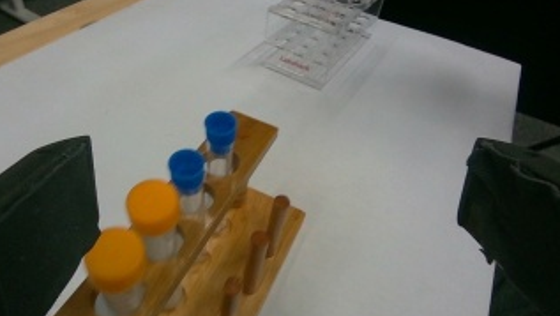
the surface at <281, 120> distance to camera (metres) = 0.386
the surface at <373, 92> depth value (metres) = 0.442
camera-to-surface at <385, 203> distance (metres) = 0.331
